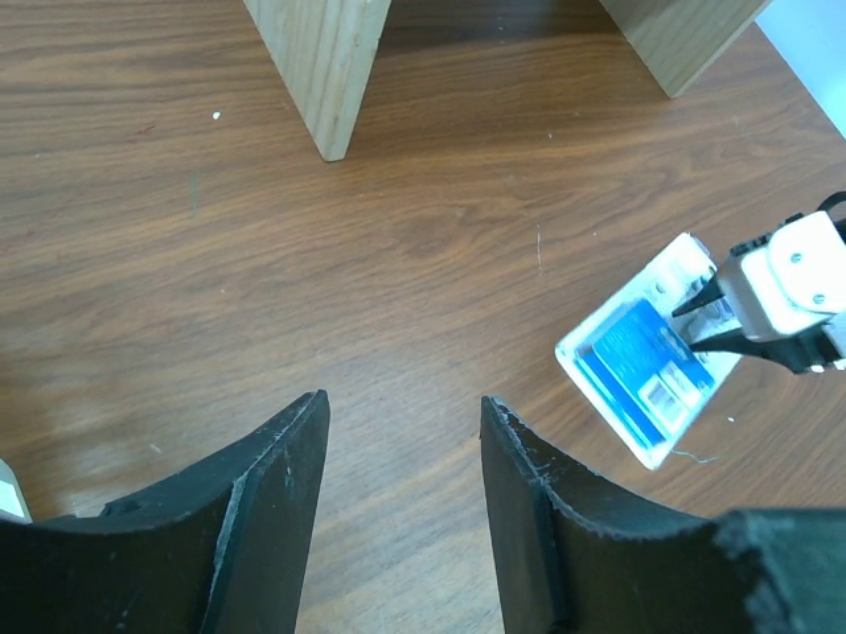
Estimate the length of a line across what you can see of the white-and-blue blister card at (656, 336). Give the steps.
Physical span ≈ 10.2 cm
Opposite edges: (617, 292), (711, 398)
Span in pixels = √((711 − 617)² + (398 − 292)²) = 142 px
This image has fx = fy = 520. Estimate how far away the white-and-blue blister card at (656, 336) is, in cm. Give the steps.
Distance = focal length × physical span ÷ span in pixels = 520 × 10.2 ÷ 142 = 37.4 cm
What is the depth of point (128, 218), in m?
0.291
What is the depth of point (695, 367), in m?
0.372
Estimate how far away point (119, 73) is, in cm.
32.5
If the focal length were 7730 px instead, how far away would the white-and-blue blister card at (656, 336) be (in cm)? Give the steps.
Distance = focal length × physical span ÷ span in pixels = 7730 × 10.2 ÷ 142 = 555.3 cm
